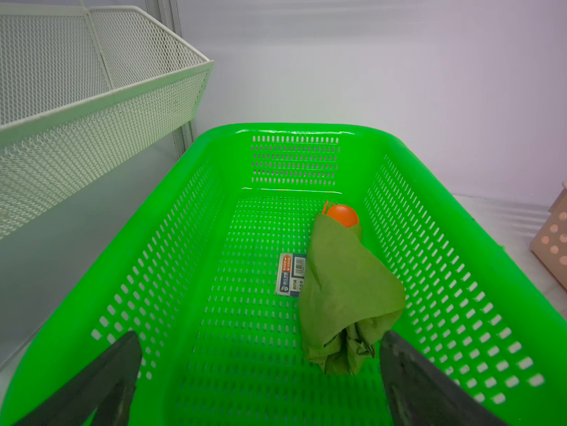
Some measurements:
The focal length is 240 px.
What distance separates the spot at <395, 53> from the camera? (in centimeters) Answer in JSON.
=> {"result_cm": 35.7}
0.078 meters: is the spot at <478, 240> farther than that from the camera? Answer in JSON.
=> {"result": true}
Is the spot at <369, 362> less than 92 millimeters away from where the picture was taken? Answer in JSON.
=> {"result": false}
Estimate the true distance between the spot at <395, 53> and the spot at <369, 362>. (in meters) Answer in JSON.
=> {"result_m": 0.373}
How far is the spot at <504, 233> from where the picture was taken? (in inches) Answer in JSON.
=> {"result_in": 13.3}
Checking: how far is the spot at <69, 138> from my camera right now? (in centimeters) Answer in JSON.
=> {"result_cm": 12.6}
